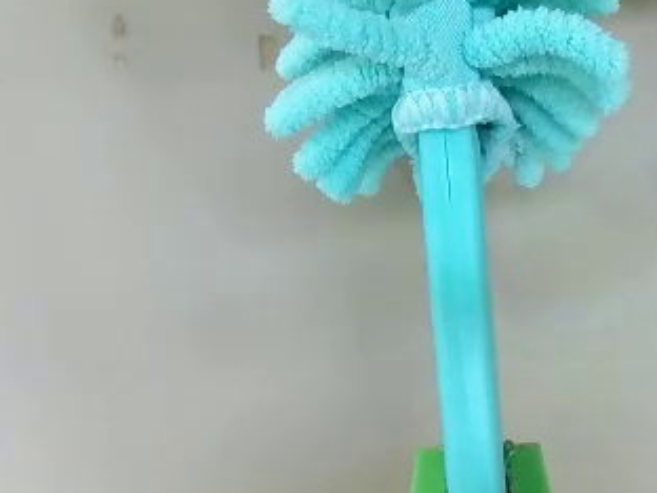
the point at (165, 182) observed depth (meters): 0.26
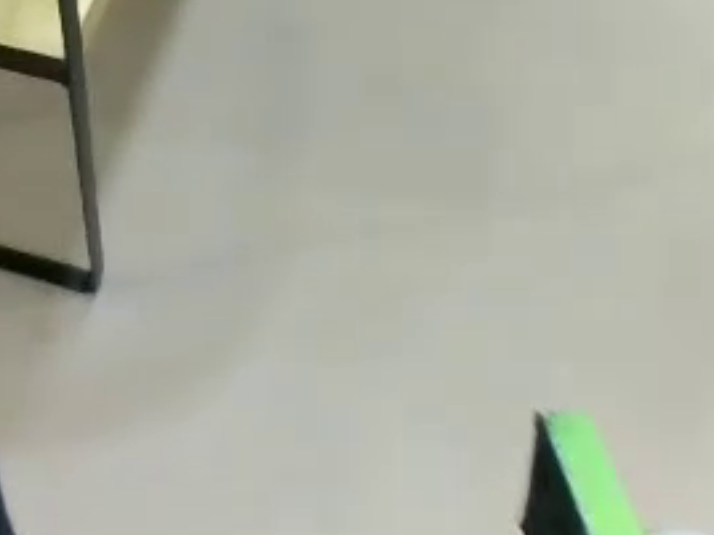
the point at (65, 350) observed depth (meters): 0.41
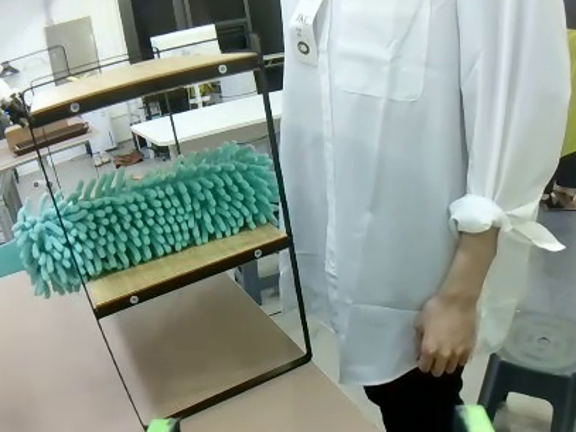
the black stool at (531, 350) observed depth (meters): 1.15
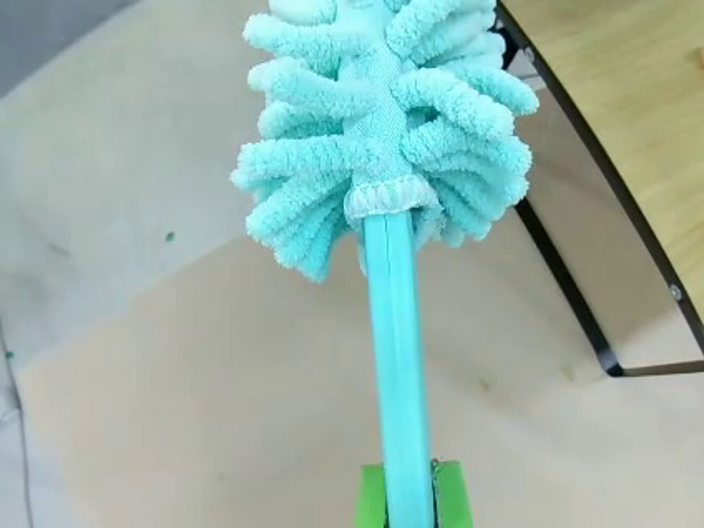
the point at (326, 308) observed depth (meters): 0.41
